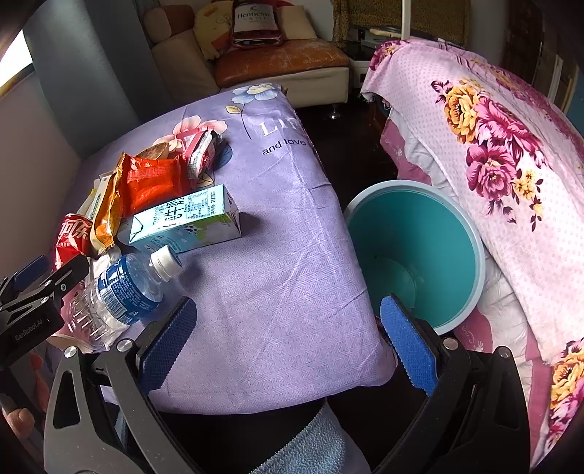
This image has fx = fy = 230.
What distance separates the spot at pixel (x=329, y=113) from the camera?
About 1146 mm.
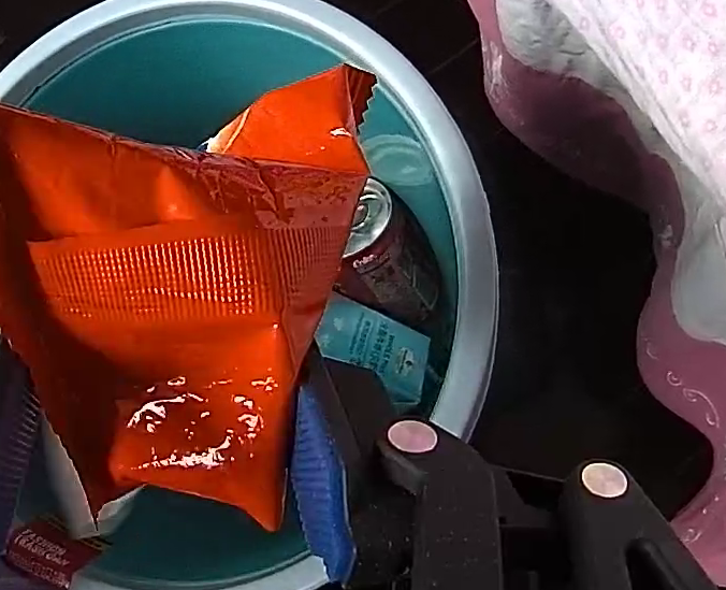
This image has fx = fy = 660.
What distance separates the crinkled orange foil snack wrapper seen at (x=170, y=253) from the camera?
About 91 mm.
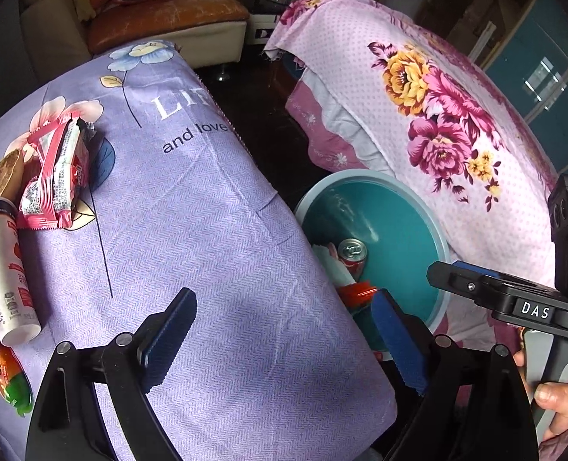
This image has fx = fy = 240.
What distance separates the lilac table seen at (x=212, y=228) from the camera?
About 163 mm.
